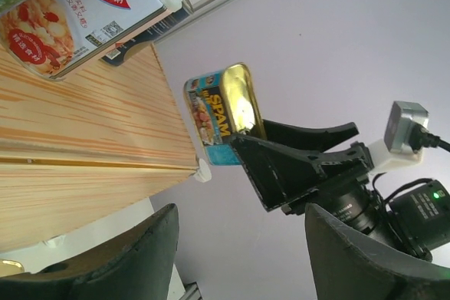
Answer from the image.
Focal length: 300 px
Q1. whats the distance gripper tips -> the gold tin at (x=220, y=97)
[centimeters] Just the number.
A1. 15.1

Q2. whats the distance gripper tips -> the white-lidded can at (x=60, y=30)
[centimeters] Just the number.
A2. 18.4

